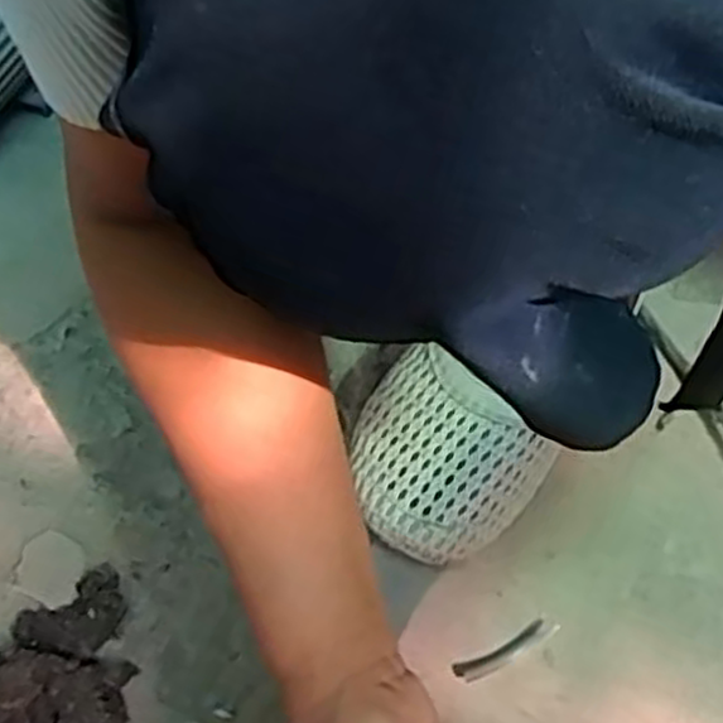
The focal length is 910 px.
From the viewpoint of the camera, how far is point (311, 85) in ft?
0.513

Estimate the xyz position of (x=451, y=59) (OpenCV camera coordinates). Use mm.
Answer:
(14, -47, 146)

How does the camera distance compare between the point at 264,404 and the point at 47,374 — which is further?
the point at 47,374

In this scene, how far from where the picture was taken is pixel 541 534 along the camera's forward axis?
503mm

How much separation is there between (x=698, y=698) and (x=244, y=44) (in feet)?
1.365

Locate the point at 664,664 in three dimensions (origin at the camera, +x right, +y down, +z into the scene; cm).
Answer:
(15.1, 15.2, 46.6)

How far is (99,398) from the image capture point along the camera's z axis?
0.569 m

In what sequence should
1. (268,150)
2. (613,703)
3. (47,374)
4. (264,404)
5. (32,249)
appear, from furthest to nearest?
(32,249)
(47,374)
(613,703)
(264,404)
(268,150)

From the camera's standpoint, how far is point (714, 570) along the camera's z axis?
49.7cm

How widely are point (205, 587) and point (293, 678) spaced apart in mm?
201

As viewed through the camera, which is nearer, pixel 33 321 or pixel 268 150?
pixel 268 150

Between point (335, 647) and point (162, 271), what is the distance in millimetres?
154

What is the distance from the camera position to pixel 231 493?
327 mm

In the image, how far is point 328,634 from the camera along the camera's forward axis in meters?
0.307

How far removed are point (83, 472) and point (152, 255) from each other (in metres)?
0.238

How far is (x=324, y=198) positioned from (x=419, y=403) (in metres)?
0.338

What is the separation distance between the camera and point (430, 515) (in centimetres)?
47.1

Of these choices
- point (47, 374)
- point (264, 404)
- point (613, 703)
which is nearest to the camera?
point (264, 404)

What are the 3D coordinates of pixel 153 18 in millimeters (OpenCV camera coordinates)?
(-38, -62, 165)

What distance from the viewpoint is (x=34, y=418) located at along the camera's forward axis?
1.847 feet

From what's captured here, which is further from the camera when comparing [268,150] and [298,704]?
[298,704]

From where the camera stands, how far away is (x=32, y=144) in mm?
706

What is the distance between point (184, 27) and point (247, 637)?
1.236 ft
